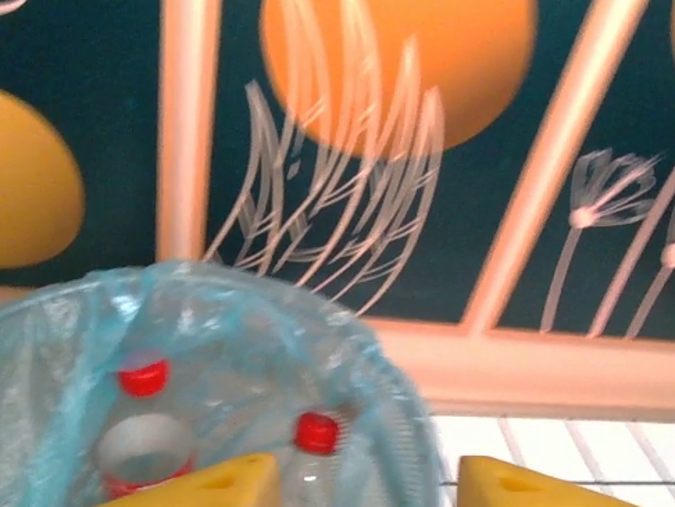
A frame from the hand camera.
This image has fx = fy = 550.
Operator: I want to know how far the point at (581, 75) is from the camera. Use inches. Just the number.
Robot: 19.7
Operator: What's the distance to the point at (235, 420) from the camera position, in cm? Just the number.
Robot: 38.1
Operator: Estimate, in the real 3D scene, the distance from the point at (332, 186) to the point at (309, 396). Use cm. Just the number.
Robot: 25.0
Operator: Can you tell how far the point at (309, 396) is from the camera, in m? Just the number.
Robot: 0.340
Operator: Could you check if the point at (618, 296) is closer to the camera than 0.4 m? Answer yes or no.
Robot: No.
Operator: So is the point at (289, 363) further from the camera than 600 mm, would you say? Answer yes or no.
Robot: No.
